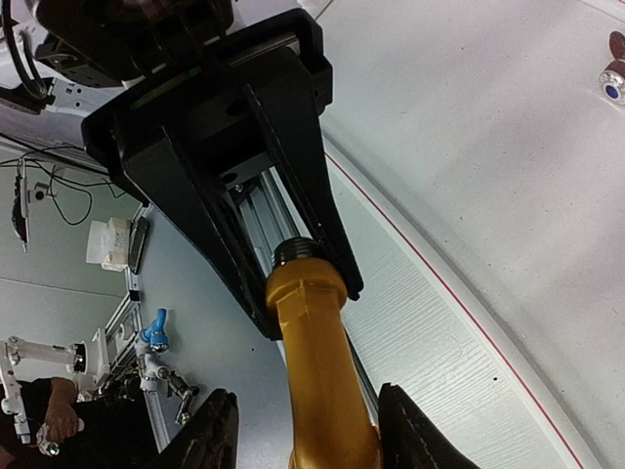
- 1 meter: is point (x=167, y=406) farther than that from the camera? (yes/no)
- no
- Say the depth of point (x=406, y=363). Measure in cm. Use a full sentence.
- Point (x=406, y=363) is at a depth of 33.2 centimeters.
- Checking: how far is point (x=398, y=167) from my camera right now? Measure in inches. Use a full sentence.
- The depth of point (x=398, y=167) is 15.3 inches.
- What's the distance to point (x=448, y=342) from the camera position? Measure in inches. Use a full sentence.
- Point (x=448, y=342) appears at a camera distance of 12.1 inches.
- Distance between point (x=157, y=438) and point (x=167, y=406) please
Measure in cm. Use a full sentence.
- A string stretched from point (x=157, y=438) to point (x=167, y=406) would measure 11.9 centimeters.
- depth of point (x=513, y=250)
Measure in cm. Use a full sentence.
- In this image, the depth of point (x=513, y=250) is roughly 28.1 centimeters.
